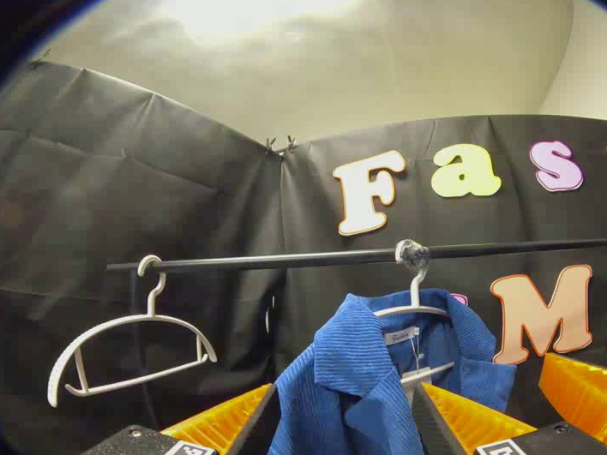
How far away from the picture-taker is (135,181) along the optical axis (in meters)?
0.636

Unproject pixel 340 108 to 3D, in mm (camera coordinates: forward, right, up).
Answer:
(1497, 192, 818)

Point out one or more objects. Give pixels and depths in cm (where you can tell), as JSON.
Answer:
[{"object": "pale ceiling", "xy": [347, 44]}, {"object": "empty white hanger", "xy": [128, 353]}, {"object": "blue ribbed shirt", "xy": [347, 429], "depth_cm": 16.8}, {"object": "black rail", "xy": [279, 260], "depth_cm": 31.8}]

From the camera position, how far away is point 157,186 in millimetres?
703

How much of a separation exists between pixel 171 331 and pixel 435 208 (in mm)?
857

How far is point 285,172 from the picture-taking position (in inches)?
51.33

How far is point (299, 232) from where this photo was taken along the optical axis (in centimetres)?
109.7

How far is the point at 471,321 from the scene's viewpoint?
26.7cm

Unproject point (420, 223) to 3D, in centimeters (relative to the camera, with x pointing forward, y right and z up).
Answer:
(80.1, 36.3, 2.2)

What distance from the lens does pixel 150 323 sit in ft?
1.791

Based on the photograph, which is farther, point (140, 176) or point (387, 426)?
point (140, 176)

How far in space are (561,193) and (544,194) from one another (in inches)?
2.51

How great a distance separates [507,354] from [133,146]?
1204 millimetres

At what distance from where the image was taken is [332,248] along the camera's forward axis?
96.9 cm

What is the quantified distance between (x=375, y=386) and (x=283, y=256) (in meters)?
0.196

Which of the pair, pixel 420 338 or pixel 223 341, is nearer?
pixel 420 338

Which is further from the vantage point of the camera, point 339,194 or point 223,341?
point 339,194

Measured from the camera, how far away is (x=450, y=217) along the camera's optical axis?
0.748m
